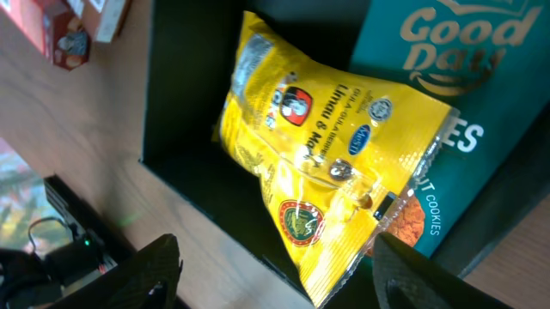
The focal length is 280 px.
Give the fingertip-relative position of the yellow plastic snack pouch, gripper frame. 2.7 centimetres to the right, 2.7 centimetres up, 4.8 centimetres forward
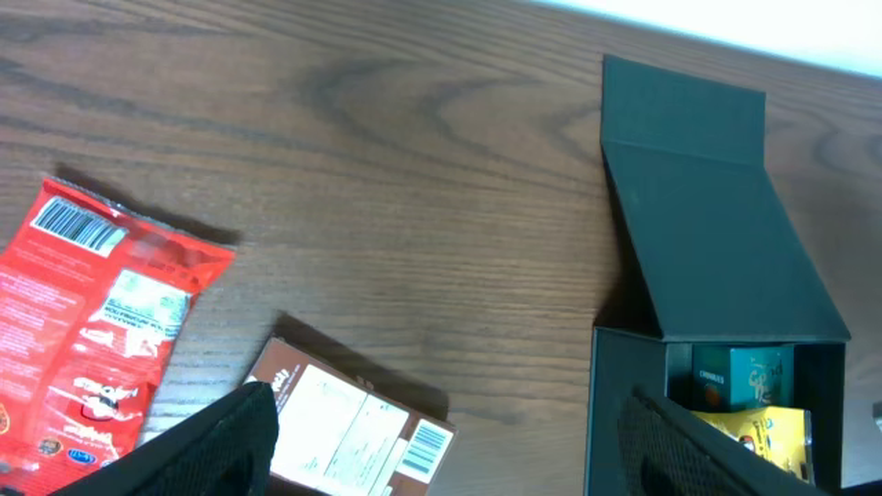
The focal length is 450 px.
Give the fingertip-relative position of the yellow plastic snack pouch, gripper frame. 26.9 centimetres to the right, 22.2 centimetres down, 19.3 centimetres forward
